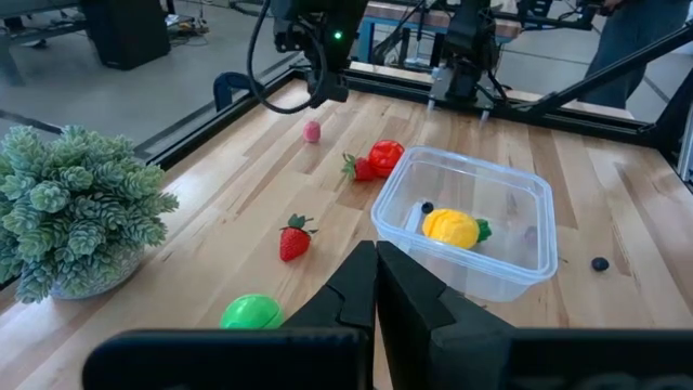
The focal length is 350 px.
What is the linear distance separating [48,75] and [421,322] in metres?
3.924

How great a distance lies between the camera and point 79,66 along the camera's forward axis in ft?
10.079

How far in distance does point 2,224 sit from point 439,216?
372mm

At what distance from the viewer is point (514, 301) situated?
1.137ft

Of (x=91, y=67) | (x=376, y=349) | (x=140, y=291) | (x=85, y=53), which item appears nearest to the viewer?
(x=376, y=349)

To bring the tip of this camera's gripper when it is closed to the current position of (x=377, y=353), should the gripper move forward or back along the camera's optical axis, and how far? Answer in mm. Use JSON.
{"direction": "forward", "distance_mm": 188}

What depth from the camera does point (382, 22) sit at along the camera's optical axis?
1558mm

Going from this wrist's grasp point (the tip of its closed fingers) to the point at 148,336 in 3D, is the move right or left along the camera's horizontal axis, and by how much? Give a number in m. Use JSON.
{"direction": "left", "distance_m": 0.030}

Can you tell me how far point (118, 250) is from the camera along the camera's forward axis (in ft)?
0.902

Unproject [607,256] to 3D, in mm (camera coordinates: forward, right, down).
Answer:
(405, 302, 67)

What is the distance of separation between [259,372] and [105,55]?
3.936m

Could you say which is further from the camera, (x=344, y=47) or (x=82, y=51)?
(x=82, y=51)

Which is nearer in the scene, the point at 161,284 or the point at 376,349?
the point at 376,349

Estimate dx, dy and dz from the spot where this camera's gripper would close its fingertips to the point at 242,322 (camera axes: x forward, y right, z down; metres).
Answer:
(0.158, -0.092, 0.076)

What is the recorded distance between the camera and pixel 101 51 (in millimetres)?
3060

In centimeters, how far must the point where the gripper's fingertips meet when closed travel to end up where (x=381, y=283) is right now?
2.3

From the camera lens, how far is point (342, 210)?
441 mm

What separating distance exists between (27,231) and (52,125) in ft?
8.899

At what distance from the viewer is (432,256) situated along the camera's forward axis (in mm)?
329

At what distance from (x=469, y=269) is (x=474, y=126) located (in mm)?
409

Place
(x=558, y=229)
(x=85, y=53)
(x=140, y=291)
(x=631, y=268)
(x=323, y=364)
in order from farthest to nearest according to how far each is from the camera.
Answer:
1. (x=85, y=53)
2. (x=558, y=229)
3. (x=631, y=268)
4. (x=140, y=291)
5. (x=323, y=364)

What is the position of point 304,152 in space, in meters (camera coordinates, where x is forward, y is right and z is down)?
(0.542, -0.069, -0.071)

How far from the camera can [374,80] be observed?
2.529 ft

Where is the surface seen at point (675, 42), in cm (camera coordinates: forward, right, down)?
(52.1, 48.8, -23.3)

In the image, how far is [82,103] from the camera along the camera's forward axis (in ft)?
8.326

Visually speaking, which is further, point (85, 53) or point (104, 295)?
point (85, 53)

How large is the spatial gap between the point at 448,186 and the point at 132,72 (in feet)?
11.422
